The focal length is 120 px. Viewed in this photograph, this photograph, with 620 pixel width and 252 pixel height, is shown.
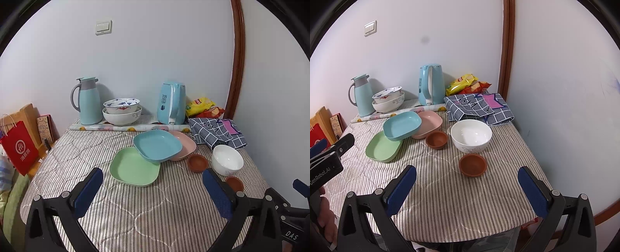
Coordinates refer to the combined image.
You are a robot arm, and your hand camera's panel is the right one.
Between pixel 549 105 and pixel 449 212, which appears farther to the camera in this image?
pixel 549 105

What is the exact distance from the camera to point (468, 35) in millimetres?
507

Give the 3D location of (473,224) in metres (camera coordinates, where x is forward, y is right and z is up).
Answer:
(0.202, 0.012, -0.200)

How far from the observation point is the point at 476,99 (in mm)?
515

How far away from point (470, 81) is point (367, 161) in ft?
1.901

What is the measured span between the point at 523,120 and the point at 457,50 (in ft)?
1.739

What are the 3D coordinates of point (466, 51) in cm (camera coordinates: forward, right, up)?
(56.6, -0.8, 45.6)

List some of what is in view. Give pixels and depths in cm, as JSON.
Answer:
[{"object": "blue plate", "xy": [402, 126], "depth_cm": 39.6}, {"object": "pink plate", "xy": [431, 123], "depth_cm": 47.2}, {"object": "white bowl", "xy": [471, 136], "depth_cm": 39.2}]

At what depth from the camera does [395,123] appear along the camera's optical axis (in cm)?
40.4

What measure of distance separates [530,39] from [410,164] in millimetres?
704

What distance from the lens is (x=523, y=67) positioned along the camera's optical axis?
0.497m

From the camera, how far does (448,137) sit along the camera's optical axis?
0.411 meters

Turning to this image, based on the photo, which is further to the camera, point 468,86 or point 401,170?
point 468,86

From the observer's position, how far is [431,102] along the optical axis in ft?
1.770

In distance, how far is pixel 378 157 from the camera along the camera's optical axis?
31.4 cm

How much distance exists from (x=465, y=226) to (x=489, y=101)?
477 millimetres

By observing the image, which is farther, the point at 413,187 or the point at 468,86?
the point at 468,86

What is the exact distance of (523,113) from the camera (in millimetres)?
574
